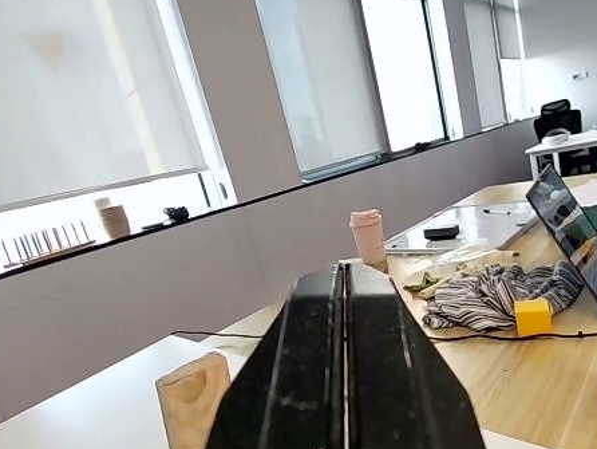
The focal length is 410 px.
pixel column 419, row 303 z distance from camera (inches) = 33.3
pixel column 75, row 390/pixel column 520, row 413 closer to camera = pixel column 520, row 413
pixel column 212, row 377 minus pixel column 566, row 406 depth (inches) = -8.3
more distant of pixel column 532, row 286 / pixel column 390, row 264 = pixel column 390, row 264
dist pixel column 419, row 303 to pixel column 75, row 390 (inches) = 29.8
